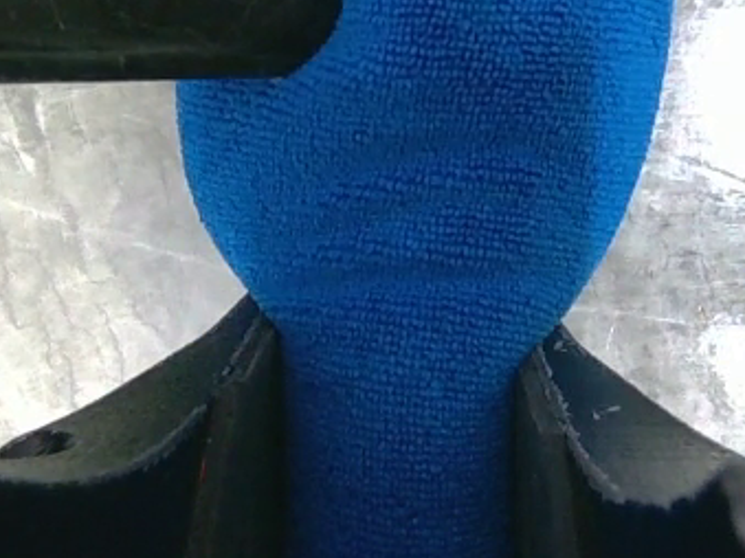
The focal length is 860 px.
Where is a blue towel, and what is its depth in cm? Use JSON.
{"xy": [416, 196], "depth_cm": 10.1}
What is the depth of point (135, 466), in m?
0.063
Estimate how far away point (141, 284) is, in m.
0.169
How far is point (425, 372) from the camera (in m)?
0.101
